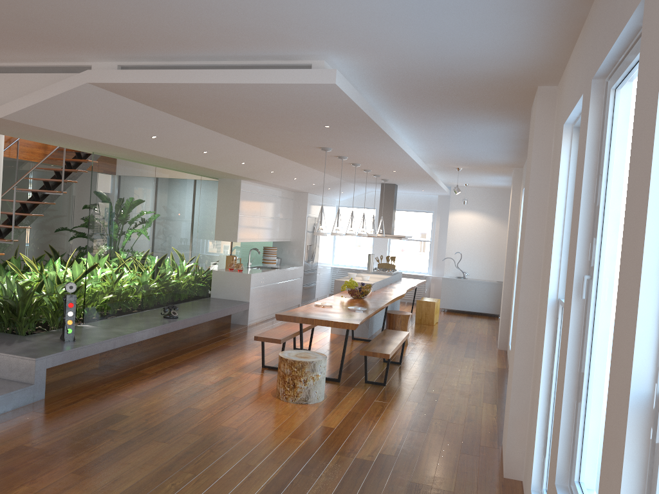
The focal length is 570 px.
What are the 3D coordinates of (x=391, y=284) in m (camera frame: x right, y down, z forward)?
(1.09, 0.66, 9.99)

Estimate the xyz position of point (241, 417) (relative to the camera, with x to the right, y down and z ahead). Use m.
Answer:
(-0.74, 1.43, 4.79)

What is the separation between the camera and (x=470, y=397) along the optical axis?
19.3 feet

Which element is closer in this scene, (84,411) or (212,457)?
(212,457)

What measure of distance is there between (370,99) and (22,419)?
146 inches

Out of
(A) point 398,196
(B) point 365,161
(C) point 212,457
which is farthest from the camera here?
(A) point 398,196

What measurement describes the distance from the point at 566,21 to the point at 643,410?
2045mm

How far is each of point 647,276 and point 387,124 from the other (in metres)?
4.04

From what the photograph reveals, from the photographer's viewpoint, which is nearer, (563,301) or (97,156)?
(563,301)

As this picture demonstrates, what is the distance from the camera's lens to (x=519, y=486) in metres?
3.85

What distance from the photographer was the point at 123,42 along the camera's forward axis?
3.58 metres

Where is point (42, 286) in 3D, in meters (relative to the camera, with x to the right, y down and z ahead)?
(-3.16, 0.44, 6.28)

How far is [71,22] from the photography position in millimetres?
3267

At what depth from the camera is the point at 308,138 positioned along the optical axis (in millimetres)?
5814

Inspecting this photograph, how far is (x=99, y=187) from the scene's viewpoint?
6362mm

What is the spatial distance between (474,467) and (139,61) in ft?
12.3

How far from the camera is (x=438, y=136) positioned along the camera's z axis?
6.19 meters

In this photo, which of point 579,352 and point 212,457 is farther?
point 212,457

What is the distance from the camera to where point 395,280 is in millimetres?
10653

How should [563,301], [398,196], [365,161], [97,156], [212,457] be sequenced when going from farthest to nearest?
[398,196] → [365,161] → [97,156] → [212,457] → [563,301]

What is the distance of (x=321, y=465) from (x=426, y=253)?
9.73 m

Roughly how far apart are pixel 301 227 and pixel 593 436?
30.8ft

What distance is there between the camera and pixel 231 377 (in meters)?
5.96
